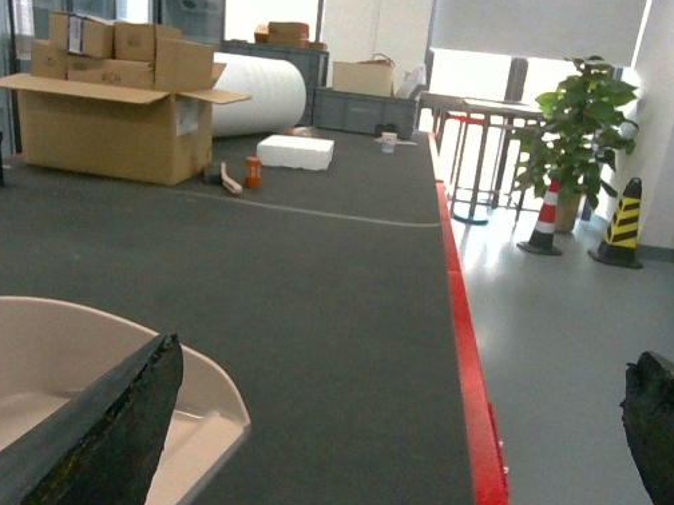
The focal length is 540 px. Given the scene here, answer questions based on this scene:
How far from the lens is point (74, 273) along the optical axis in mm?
883

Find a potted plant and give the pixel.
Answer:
(581, 126)

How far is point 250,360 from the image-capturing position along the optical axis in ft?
2.273

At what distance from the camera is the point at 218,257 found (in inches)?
39.78

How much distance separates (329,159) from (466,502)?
5.252ft

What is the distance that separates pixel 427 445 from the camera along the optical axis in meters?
0.566

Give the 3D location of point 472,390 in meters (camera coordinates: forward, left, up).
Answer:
(0.676, -0.170, -0.174)

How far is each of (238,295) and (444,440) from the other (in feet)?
1.367

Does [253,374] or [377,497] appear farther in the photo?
[253,374]

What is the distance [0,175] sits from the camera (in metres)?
1.319

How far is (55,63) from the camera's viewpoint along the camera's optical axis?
1.504 meters

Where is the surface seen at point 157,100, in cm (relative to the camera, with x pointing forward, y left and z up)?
(132.5, 44.9, 38.0)

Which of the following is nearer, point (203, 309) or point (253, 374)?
point (253, 374)

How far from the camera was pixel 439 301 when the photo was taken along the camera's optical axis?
92.6cm

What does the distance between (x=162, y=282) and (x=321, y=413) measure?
412 mm

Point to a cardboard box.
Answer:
(119,111)

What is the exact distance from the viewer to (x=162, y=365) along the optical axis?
0.092 metres

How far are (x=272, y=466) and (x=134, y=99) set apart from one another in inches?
41.93

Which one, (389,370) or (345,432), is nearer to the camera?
(345,432)
